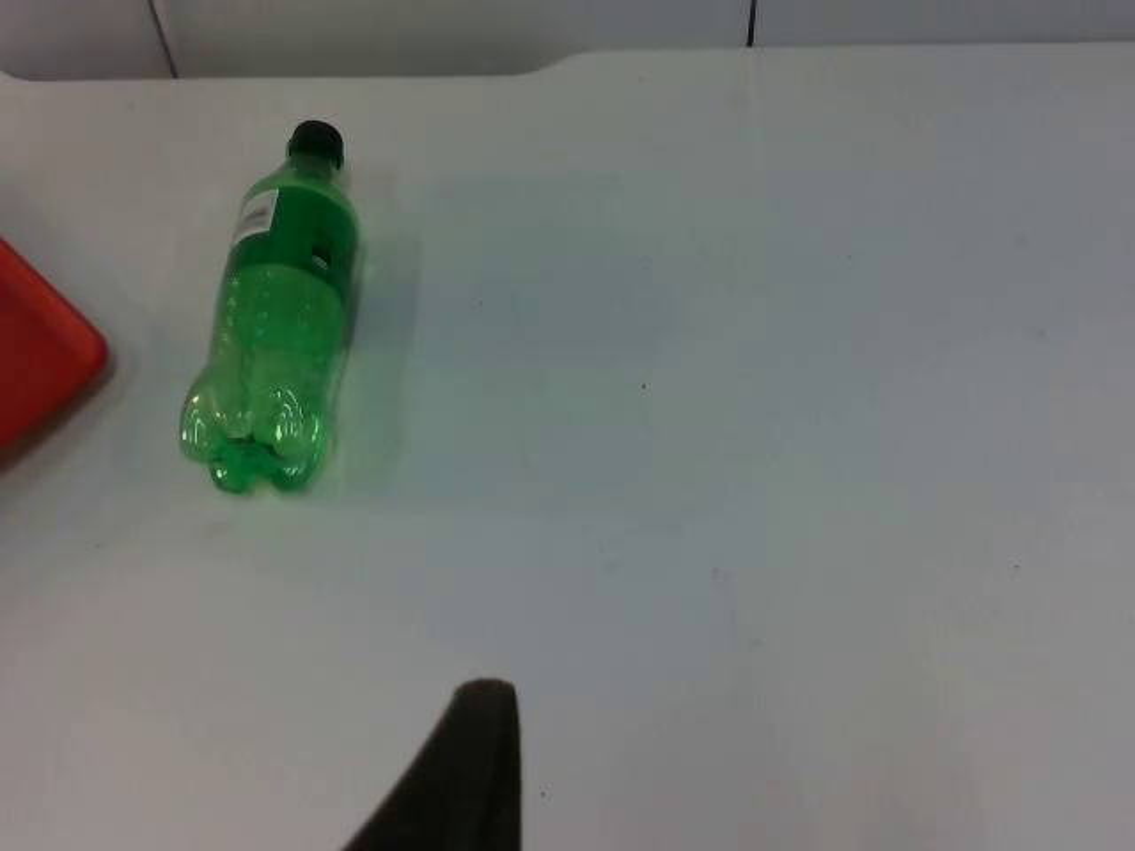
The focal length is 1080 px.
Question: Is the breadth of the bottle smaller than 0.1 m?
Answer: yep

